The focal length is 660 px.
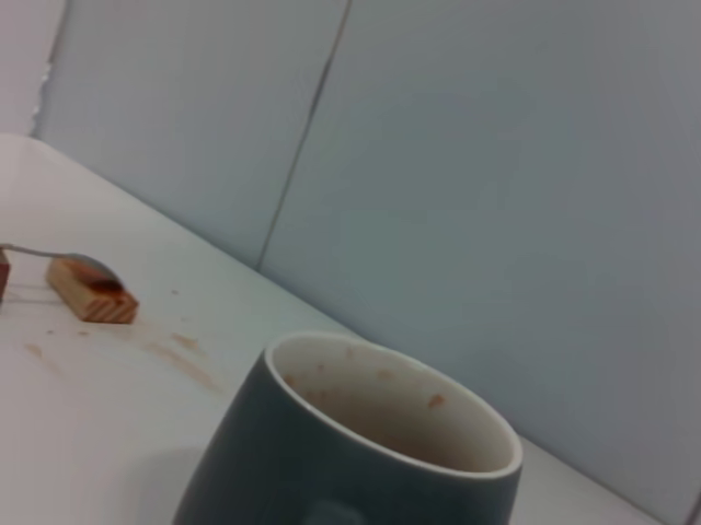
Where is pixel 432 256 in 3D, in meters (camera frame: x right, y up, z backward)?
(0.062, 0.006, -0.547)

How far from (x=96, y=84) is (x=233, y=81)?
215 millimetres

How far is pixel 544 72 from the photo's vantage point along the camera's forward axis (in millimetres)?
501

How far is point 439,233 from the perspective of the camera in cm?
54.4

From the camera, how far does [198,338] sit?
42.4 cm

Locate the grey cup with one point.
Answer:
(362,438)

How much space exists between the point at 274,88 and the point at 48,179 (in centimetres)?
24.8

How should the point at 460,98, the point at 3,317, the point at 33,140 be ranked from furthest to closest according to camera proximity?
the point at 33,140 → the point at 460,98 → the point at 3,317

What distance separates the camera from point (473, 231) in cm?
52.8

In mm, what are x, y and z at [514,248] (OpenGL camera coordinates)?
(120, 11, -510)

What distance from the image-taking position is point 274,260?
25.14 inches

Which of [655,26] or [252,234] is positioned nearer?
[655,26]

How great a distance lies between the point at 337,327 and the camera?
0.570m

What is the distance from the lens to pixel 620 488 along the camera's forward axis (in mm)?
463

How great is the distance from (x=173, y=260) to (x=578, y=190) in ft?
1.096

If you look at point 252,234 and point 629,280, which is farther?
point 252,234

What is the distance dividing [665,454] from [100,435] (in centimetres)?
36.3

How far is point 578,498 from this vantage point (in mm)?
425
